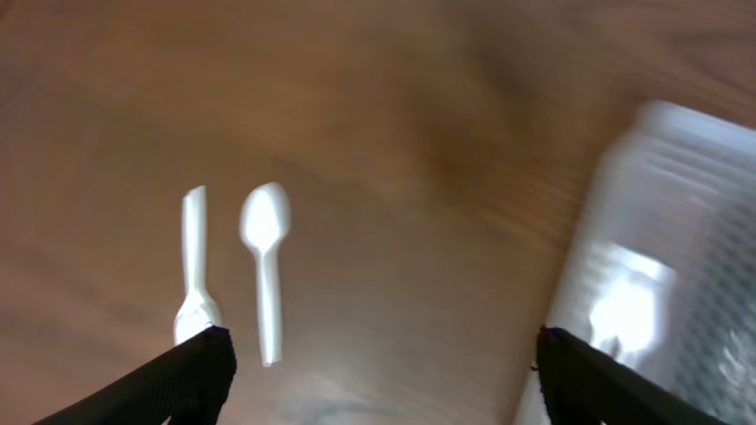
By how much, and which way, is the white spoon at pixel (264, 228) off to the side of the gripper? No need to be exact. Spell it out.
Left by one hundred fourteen millimetres
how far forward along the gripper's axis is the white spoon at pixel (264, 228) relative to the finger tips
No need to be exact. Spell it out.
Two hundred fifty-eight millimetres
